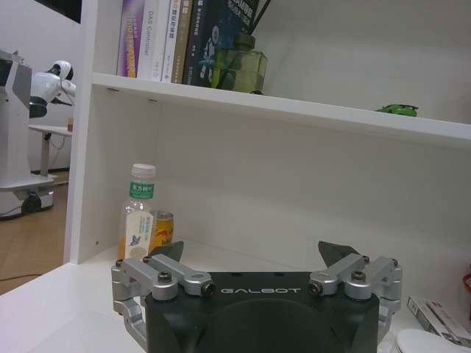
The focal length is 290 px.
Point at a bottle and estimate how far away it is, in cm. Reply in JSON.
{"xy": [137, 211], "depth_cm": 49.8}
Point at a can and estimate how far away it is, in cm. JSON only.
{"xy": [163, 237], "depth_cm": 59.1}
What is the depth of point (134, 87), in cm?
46.1
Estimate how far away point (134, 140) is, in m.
0.62
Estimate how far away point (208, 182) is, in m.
0.70
